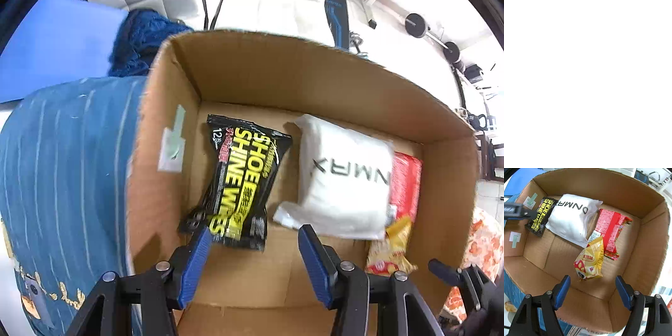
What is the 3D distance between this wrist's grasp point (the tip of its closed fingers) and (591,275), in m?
0.014

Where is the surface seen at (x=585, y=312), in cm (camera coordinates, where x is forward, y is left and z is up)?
(12.5, 0.7, -12.0)

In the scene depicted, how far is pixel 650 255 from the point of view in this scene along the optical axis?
10.5 cm

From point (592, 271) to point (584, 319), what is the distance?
9.4cm

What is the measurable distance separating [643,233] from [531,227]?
1.077 ft

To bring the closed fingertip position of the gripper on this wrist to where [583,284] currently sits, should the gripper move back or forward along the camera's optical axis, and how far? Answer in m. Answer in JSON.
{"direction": "forward", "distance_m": 0.075}

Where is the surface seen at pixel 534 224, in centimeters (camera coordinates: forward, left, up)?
(20.8, 17.6, 9.3)

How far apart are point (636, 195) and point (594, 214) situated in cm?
11.2

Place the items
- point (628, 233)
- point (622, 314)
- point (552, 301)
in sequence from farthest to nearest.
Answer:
point (628, 233) → point (622, 314) → point (552, 301)

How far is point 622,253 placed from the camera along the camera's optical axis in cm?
19.0

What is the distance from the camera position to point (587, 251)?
5.90 inches

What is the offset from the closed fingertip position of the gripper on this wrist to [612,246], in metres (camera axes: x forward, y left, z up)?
(0.031, -0.042, 0.053)

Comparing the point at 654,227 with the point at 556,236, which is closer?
the point at 654,227

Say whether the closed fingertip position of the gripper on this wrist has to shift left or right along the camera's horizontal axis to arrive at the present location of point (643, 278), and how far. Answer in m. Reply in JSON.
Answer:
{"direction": "right", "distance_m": 0.082}

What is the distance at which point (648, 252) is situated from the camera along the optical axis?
0.113 meters

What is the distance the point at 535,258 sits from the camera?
0.226 m

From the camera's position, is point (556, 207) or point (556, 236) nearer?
point (556, 207)

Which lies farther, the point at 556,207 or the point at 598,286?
the point at 598,286

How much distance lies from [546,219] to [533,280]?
0.576 feet

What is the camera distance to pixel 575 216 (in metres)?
0.147

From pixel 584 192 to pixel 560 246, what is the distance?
16.6 centimetres

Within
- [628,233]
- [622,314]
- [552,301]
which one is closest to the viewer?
[552,301]

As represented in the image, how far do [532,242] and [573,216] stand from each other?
0.611 ft

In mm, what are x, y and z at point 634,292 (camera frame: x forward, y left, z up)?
(66, -50, -43)

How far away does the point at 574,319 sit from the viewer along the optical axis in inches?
3.87

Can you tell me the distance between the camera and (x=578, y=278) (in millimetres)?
205

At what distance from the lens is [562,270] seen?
21.2 cm
